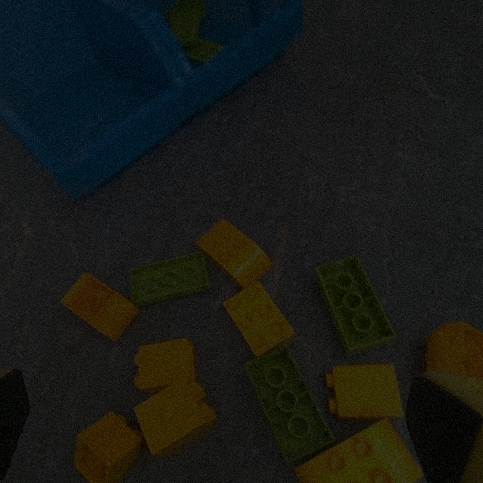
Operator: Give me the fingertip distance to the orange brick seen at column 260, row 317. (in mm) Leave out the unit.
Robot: 193
